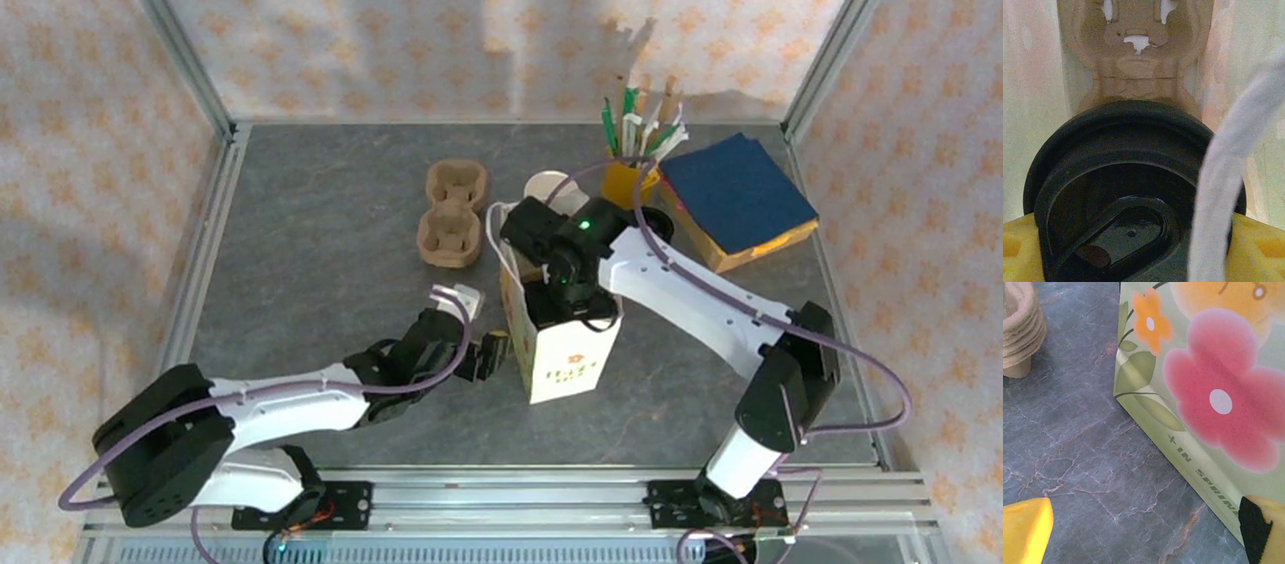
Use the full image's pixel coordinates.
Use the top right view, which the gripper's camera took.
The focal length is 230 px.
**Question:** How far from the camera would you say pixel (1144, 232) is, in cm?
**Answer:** 8.5 cm

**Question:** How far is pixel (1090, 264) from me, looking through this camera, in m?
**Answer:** 0.086 m

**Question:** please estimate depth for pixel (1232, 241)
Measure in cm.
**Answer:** 8.1 cm

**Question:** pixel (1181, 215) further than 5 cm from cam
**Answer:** yes

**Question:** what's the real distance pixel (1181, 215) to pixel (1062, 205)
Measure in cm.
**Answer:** 4.2 cm

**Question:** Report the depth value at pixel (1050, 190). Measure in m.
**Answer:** 0.073 m

